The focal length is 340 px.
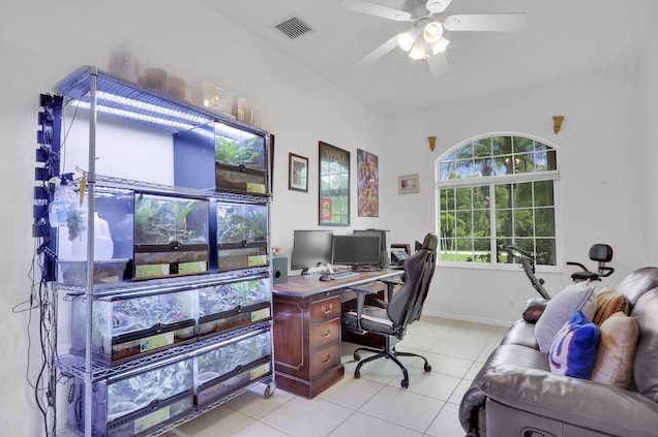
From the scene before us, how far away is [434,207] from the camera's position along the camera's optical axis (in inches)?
198

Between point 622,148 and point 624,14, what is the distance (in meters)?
1.57

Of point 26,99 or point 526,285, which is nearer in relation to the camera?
point 26,99

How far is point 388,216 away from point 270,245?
3.12m

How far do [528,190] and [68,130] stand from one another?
486 centimetres

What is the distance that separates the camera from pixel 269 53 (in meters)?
3.33

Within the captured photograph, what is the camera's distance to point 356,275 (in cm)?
343

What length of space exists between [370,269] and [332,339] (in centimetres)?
130

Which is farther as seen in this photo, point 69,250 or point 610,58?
point 610,58

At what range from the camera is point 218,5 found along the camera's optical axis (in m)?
2.75

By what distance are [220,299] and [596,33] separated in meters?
4.04

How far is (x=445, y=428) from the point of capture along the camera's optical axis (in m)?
2.13

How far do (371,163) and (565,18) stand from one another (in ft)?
9.04

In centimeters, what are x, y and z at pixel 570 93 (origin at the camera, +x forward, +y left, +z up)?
(412, -295, 153)

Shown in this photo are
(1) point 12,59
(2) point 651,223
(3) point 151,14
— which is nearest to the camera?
(1) point 12,59

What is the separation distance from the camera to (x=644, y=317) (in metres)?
1.56

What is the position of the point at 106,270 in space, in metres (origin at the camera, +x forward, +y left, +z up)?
(1.73, 1.14, -0.26)

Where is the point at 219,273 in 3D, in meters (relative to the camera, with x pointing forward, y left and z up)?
(2.25, 0.73, -0.36)

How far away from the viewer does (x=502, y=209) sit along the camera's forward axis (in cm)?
466

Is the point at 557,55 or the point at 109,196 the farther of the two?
the point at 557,55

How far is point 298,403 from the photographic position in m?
2.44

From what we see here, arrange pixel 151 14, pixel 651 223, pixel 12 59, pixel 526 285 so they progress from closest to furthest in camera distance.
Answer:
pixel 12 59
pixel 151 14
pixel 651 223
pixel 526 285

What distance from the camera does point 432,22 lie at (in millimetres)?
2471
